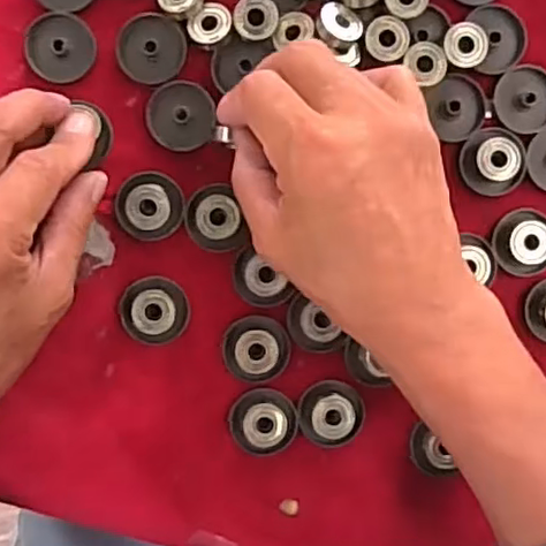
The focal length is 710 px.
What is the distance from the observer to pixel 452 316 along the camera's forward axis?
0.917 ft

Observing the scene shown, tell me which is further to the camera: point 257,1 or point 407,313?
point 257,1

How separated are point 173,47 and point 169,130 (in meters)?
0.040

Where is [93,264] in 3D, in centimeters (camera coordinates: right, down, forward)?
(-8.9, -0.4, 35.1)

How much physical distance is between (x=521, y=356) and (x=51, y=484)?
0.231 m

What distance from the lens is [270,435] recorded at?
1.138 feet

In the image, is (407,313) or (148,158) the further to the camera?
(148,158)

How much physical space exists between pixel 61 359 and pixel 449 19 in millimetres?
256

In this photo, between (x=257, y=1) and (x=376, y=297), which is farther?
(x=257, y=1)

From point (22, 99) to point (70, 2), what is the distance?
70 mm

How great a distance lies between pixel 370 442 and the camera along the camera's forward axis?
366 mm

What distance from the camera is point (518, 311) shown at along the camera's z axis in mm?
358

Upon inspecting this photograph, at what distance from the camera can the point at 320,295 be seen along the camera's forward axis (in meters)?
0.282

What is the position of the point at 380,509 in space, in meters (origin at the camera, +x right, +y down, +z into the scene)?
(0.056, 0.123, 0.369)

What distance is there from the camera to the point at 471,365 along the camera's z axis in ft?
0.917

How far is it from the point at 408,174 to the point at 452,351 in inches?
2.81

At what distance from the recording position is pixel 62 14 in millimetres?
342

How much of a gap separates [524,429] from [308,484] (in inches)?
5.03

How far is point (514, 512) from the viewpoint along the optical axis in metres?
0.283

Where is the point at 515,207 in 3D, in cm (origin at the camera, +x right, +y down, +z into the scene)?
(12.3, -3.3, 35.9)

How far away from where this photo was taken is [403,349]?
10.95 inches
